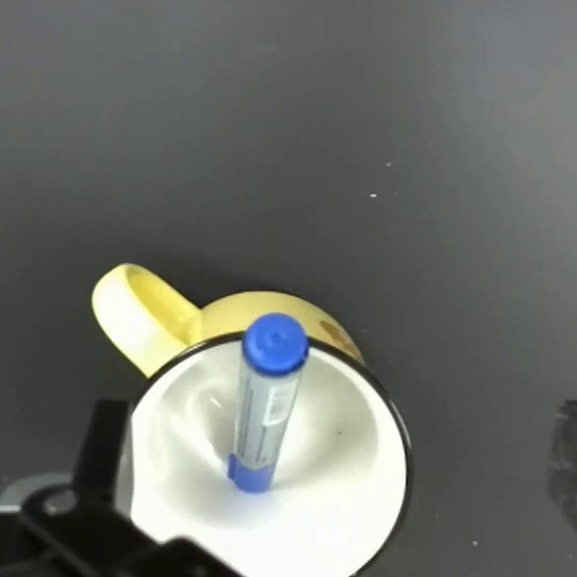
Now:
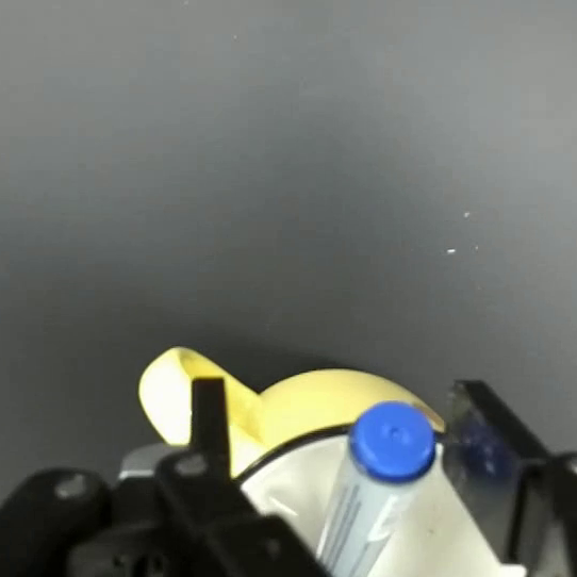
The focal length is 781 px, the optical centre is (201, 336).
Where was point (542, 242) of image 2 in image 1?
[451, 192]
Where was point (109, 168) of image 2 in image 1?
[82, 105]
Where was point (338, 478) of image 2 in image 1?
[240, 373]
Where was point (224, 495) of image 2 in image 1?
on the gripper
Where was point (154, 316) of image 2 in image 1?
[116, 237]
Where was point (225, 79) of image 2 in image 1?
[185, 32]
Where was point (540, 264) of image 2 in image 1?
[447, 211]
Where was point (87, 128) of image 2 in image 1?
[65, 68]
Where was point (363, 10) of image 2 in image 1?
out of view
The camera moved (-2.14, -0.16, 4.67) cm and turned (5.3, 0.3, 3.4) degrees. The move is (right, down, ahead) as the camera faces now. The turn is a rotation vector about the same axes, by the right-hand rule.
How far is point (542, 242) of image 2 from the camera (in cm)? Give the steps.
Same point in image 1: (451, 192)
Lens distortion: small
Without the rotation = (451, 192) rotated by (-5.3, -0.3, -3.4) degrees = (436, 252)
Disparity in x = 436 - 542 = -106 px
Pixels from centre = 436 - 201 = 235 px
Depth = (focal length * move right - pixels from centre * move ahead) / disparity = (781 * (-2.14) - 235 * 4.67) / (-106) = (-1671.34 - 1097.45) / (-106) = -2768.79 / (-106) = 26.1 cm
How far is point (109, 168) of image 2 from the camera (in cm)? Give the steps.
Same point in image 1: (82, 105)
Lens distortion: small
Without the rotation = (82, 105) rotated by (-5.3, -0.3, -3.4) degrees = (69, 189)
Disparity in x = 69 - 109 = -40 px
Pixels from centre = 69 - 201 = -132 px
Depth = (focal length * move right - pixels from centre * move ahead) / disparity = (781 * (-2.14) - (-132) * 4.67) / (-40) = (-1671.34 - (-616.44)) / (-40) = -1054.9 / (-40) = 26.4 cm
